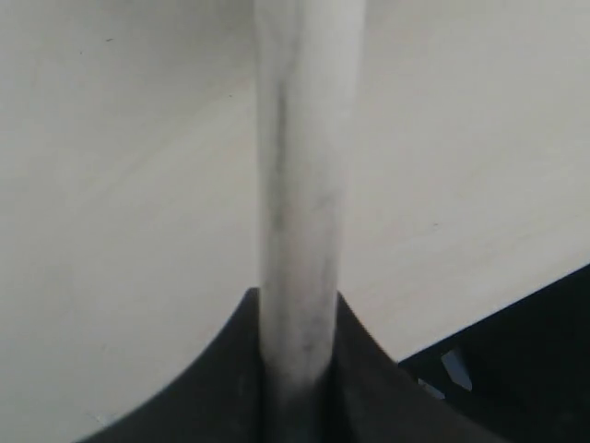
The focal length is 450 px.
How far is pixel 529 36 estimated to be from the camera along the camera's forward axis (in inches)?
8.78

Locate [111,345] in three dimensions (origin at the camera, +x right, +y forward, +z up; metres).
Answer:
(-0.120, 0.301, -0.095)

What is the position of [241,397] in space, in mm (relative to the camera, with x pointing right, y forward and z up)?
(-8, 69, -30)

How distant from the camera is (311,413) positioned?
0.085m

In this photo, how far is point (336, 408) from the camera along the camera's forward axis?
80 mm

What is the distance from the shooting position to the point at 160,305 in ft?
0.945

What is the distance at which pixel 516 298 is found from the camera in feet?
0.874

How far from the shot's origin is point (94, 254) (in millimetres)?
280

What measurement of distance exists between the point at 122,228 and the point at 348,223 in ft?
0.444

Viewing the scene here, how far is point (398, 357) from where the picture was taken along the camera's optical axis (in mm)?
286

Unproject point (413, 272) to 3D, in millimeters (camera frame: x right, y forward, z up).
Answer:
(70, 266, -42)

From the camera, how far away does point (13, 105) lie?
0.255 metres

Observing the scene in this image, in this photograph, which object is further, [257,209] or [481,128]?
[257,209]

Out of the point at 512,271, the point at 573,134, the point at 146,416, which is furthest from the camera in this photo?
the point at 512,271

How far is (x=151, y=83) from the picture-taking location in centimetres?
24.6

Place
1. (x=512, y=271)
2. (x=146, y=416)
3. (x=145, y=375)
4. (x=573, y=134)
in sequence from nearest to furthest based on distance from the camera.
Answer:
(x=146, y=416), (x=573, y=134), (x=512, y=271), (x=145, y=375)

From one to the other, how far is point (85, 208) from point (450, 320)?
0.748ft

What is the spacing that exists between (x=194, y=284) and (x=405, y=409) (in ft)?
0.753

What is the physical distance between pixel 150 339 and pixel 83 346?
0.047 meters

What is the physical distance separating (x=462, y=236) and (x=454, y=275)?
2.4cm

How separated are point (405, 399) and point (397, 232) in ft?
0.635

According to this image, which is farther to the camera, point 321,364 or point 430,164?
point 430,164

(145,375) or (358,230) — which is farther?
(145,375)
